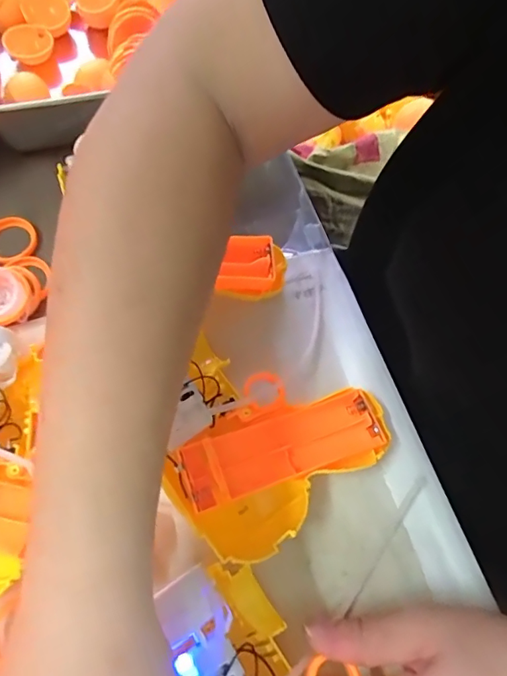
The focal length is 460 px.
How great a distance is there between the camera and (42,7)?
0.375 m

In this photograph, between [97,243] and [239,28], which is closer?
[97,243]

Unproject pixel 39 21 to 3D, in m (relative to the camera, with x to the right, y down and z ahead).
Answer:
(-0.180, -0.265, 0.374)

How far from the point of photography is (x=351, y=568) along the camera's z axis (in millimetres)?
246

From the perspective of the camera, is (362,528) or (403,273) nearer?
(362,528)

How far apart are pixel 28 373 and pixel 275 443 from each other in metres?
0.148

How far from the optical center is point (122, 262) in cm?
15.8

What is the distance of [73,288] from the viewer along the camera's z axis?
15.7cm

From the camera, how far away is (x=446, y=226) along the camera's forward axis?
0.940ft

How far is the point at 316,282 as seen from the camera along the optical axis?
31.4 cm

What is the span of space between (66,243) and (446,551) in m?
0.239

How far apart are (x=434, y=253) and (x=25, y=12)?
382 millimetres

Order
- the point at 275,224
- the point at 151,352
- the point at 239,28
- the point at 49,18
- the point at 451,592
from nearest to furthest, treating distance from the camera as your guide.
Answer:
1. the point at 151,352
2. the point at 239,28
3. the point at 451,592
4. the point at 275,224
5. the point at 49,18

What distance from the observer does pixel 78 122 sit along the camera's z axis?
0.325 m

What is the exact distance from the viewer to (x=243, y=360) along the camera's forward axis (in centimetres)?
27.0

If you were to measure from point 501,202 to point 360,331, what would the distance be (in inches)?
4.31

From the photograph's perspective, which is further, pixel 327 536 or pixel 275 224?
pixel 275 224

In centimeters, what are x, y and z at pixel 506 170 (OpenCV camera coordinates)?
(14.2, -9.5, 27.1)

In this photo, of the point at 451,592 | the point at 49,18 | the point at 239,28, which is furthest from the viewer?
the point at 49,18

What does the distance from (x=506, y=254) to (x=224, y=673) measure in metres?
0.269

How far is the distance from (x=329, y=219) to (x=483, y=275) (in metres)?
0.285

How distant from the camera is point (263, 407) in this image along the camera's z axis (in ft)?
0.818

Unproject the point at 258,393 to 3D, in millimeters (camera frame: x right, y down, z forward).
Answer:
(2, 30, 251)
